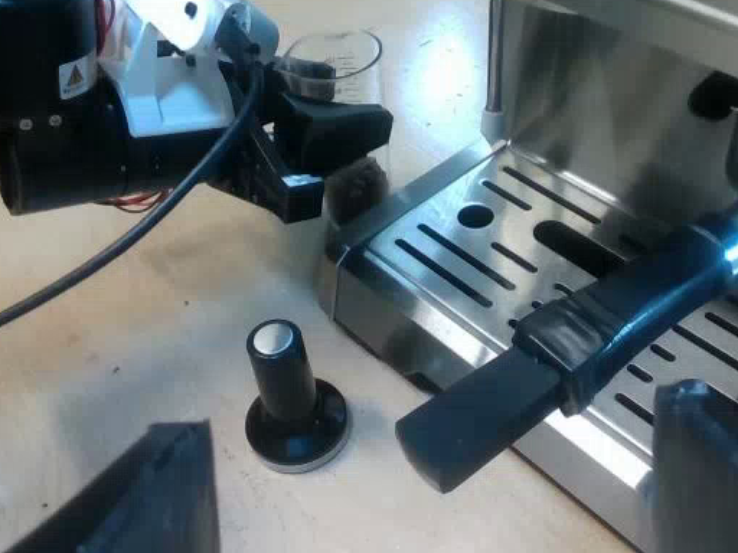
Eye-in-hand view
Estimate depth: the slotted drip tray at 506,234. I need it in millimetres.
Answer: 441 mm.
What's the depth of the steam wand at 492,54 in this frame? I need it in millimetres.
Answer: 431 mm.
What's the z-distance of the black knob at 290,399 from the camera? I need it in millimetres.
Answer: 403 mm.
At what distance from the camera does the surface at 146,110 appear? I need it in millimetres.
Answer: 398 mm.
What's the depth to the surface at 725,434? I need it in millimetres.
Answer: 97 mm.
